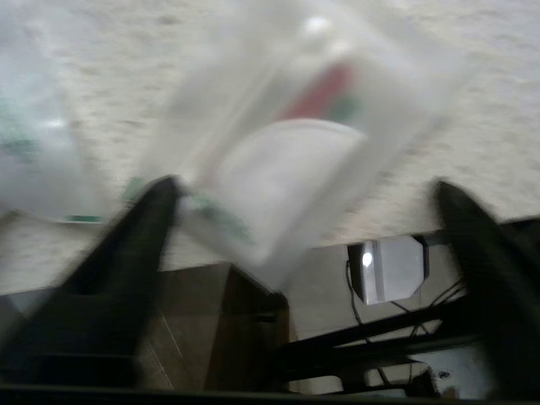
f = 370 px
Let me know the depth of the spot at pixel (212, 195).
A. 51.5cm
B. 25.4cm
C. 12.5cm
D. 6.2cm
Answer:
C
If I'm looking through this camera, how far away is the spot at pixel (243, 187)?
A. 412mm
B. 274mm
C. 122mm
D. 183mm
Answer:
C
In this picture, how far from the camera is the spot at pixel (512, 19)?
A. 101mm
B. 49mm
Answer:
A
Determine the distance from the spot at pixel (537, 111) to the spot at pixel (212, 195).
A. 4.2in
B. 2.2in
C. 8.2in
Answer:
A
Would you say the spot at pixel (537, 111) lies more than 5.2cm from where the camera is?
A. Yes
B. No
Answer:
A
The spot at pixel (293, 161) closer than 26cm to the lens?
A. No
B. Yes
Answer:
B
